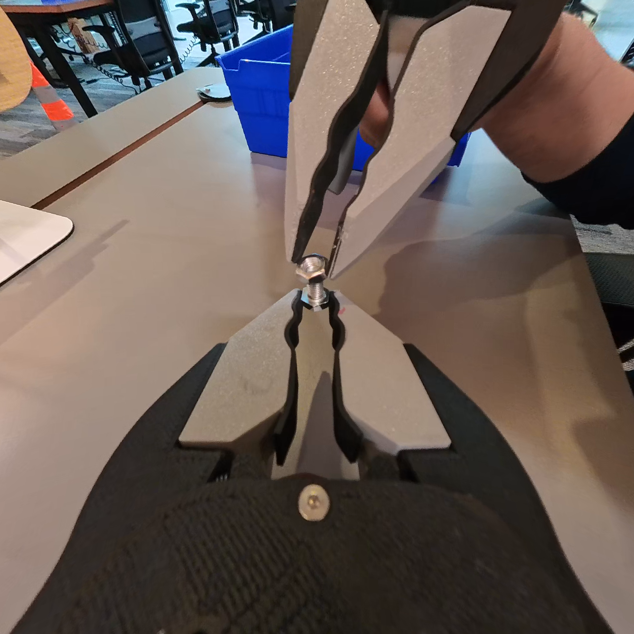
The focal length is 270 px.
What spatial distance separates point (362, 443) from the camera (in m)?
0.07

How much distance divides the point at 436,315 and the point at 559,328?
0.295 ft

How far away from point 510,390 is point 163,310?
26.9 cm

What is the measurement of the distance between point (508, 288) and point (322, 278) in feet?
0.64

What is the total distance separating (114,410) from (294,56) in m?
0.22

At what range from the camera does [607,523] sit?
13.5cm

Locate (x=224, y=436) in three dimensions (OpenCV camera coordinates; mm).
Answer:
(-23, 29, 65)

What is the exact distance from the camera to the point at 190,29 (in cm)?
276.7

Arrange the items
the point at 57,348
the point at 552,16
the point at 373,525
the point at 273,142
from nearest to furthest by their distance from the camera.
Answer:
the point at 373,525 < the point at 552,16 < the point at 57,348 < the point at 273,142

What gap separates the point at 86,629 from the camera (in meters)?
0.04

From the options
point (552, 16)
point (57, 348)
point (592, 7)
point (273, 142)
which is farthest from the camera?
point (592, 7)

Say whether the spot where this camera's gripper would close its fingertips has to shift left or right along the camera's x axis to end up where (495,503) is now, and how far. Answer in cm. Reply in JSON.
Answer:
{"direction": "right", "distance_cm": 3.6}

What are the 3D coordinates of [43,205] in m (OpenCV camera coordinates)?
(-0.338, -0.138, 0.328)

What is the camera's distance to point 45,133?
240.8cm

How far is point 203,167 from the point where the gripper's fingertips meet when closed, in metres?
0.33

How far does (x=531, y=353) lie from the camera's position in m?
0.19

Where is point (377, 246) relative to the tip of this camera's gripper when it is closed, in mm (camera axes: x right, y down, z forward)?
(60, -56, 112)

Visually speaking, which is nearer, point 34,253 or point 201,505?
point 201,505

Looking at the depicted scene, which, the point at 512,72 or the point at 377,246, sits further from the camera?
the point at 377,246

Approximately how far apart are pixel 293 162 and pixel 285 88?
272 mm

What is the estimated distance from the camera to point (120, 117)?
0.49 m

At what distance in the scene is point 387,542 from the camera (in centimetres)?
4.5

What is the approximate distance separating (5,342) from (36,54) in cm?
534.5

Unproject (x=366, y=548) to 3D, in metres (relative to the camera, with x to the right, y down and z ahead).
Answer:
(0.008, 0.038, 0.044)

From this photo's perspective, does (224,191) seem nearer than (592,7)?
Yes

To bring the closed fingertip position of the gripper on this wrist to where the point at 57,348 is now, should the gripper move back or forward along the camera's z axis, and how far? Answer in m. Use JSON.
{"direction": "forward", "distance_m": 0.055}

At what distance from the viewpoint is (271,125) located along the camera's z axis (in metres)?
0.34
